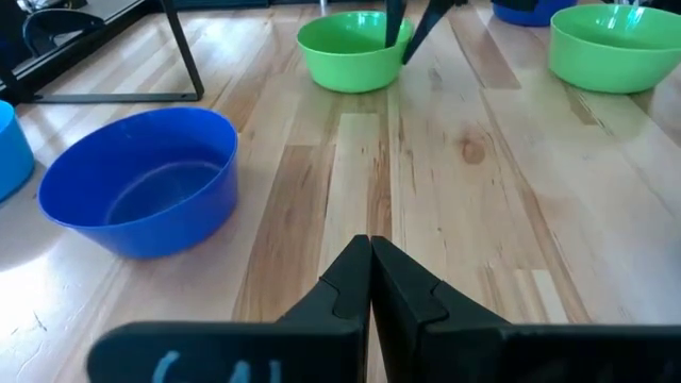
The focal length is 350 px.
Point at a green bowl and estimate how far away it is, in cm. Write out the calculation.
Position in the image: (353, 65)
Endpoints: (303, 51), (403, 51)
Span in the image = 403 - 303 = 100 px
Real span: about 9.3 cm
Distance = focal length * real span / span in the image = 350 * 9.3 / 100 = 32.6 cm
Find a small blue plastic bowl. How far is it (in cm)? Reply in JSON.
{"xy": [537, 17], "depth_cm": 41.9}
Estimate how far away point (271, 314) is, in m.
0.182
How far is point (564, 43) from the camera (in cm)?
30.6
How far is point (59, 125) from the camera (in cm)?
33.3
